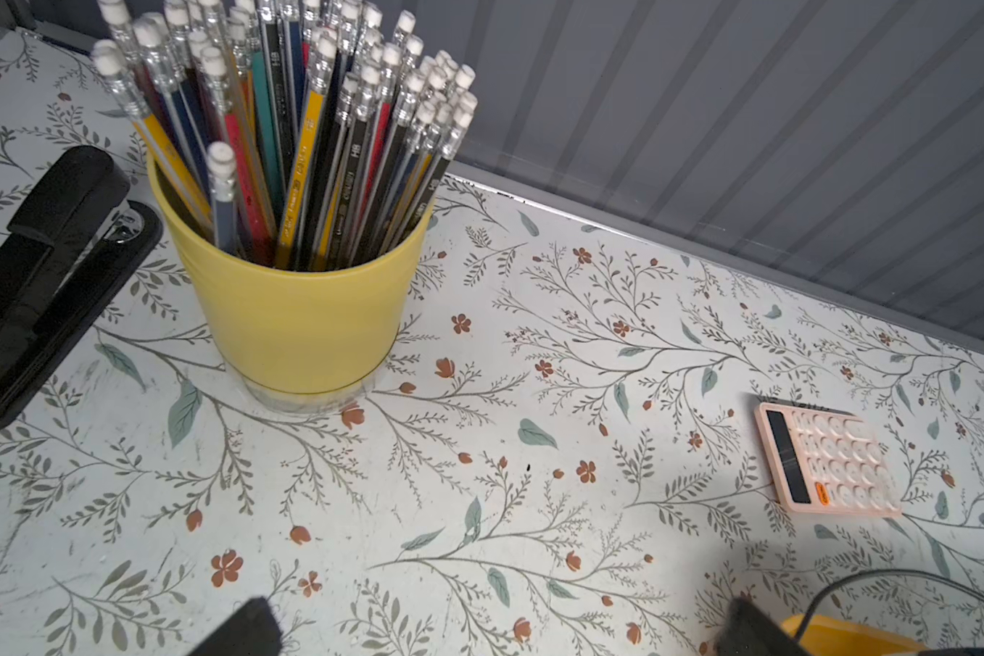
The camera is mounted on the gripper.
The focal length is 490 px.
To swap the places of the black stapler and the pink calculator, which way in the image must the pink calculator move, right or left?
left
Would a sideways shift to the camera's left take the gripper toward or away from the pink calculator?
away from
In a NumPy image array indexed as img[row, col] with row 0 at the top, is the row index of the black stapler smaller than that of the pink calculator?
yes
If this photo were rotated 180 degrees, which would then sit nearer the top edge, the pink calculator or the black stapler?
the pink calculator
Imagine walking toward the camera from a point far beyond both objects along its line of sight. Which would you reach first, the pink calculator or the black stapler?
the pink calculator
Would packing the black stapler away shrink the tally of items left of the gripper in the camera's view?
yes
